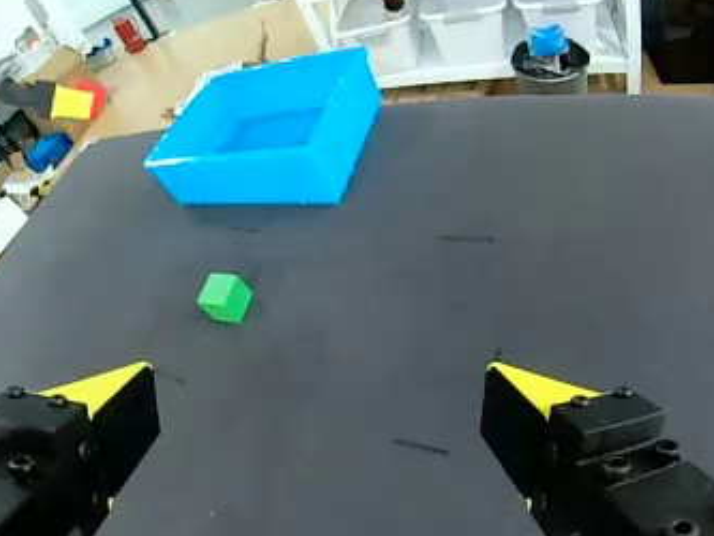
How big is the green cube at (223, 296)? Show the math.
Real size ≈ 4.5 cm
Edge pixels: (202, 286), (250, 310)
Size in pixels = √((250 - 202)² + (310 - 286)²) = 54 px
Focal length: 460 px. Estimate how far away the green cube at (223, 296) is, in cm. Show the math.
Distance = focal length · real size / size in pixels = 460 · 4.5 / 54 = 38.3 cm
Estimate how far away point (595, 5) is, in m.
1.156
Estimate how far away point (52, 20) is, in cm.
369.7
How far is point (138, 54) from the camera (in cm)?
378.2
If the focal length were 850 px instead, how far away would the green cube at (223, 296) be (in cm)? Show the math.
Distance = focal length · real size / size in pixels = 850 · 4.5 / 54 = 70.8 cm
